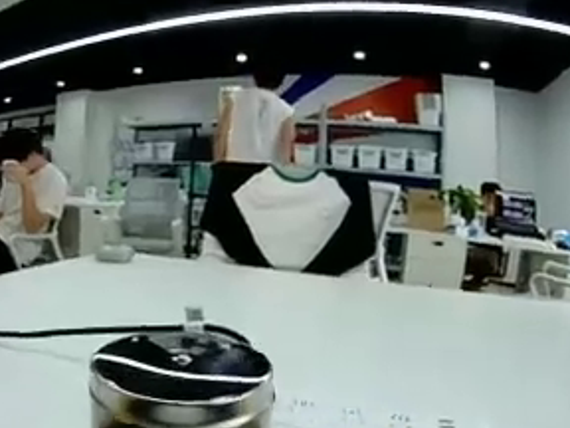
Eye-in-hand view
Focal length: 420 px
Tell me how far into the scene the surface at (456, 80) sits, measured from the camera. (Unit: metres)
Relative to the camera, the surface at (456, 80) sits at a depth of 4.600 metres.
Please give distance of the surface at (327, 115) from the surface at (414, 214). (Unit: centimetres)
distance from the surface at (327, 115) to the surface at (414, 214) is roughly 271.1 centimetres
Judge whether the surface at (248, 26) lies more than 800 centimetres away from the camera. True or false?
false
